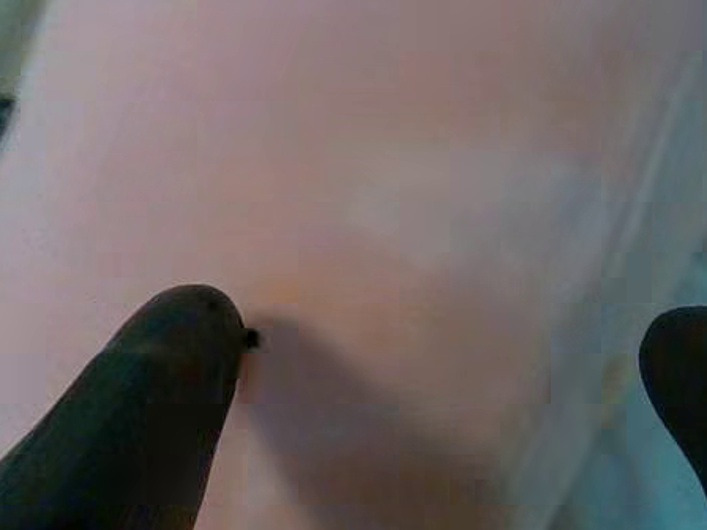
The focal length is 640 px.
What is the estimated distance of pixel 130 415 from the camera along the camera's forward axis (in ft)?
0.223

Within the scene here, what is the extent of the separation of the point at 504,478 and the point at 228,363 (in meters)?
0.045

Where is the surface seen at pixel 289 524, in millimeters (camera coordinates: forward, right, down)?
(99, -10, 40)

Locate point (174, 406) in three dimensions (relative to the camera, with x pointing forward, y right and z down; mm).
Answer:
(74, -20, 16)

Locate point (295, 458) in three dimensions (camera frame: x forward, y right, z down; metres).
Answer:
(0.101, -0.009, 0.030)

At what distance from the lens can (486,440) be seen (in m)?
0.094

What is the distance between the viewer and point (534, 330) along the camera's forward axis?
95mm

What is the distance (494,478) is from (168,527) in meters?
0.047

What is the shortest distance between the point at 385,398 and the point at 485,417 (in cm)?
1.5

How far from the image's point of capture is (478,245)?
98 mm

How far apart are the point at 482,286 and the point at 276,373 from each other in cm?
3.5

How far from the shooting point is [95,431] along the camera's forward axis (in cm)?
6.6

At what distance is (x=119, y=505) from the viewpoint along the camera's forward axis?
0.063 meters

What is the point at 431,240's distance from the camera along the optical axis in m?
0.100

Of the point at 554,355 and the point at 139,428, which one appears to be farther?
the point at 554,355

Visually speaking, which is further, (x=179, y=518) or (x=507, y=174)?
(x=507, y=174)

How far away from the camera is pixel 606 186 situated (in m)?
0.100

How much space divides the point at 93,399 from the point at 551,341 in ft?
0.206

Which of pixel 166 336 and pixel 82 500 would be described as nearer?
pixel 82 500

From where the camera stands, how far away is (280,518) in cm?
10.0
